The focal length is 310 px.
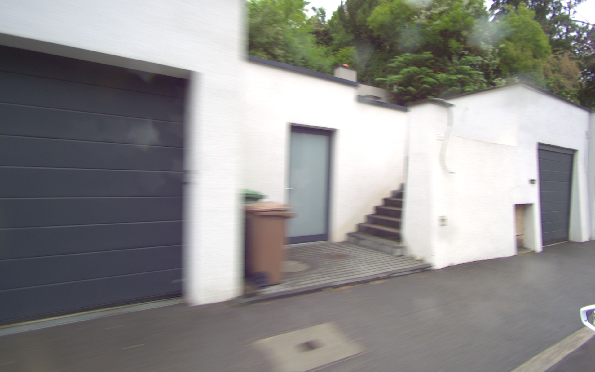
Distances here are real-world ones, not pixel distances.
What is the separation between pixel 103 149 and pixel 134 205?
0.57 meters

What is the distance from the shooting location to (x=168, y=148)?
3.21m

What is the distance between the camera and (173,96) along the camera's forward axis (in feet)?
10.4

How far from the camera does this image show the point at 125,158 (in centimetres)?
296

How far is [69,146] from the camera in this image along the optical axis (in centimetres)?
273

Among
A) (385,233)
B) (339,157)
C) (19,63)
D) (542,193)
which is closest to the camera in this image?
(19,63)

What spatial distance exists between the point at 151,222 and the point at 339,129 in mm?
4153

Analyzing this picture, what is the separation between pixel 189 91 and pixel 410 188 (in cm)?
378

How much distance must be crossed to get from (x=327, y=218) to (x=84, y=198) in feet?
14.3

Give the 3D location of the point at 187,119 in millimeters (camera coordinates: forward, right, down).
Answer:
(3052, -1122, -658)

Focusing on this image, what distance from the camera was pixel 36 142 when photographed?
8.62 feet

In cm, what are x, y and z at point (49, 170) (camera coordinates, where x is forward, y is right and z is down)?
(268, -220, -15)

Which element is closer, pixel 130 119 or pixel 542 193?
pixel 130 119

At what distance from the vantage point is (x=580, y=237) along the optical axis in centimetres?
844

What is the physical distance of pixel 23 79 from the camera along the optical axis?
256cm

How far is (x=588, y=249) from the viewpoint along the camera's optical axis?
726 cm

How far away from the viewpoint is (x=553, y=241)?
804 cm

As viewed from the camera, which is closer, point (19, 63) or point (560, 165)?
point (19, 63)

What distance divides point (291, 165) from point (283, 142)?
1.67 feet

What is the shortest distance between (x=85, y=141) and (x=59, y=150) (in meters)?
0.21

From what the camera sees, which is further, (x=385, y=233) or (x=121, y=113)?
(x=385, y=233)

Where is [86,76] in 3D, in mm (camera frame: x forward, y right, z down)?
(2779, -1938, -975)

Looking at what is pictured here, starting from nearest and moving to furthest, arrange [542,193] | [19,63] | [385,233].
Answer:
[19,63] → [385,233] → [542,193]
